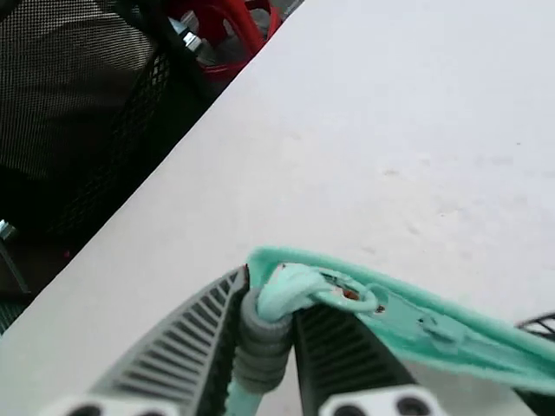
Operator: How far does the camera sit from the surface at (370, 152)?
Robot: 0.416m.
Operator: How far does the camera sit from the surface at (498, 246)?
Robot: 0.338m.
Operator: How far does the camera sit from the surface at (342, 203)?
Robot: 0.398m.
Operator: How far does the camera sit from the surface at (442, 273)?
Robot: 0.338m.
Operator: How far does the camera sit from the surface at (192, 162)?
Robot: 0.493m.
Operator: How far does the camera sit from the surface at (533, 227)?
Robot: 0.336m.
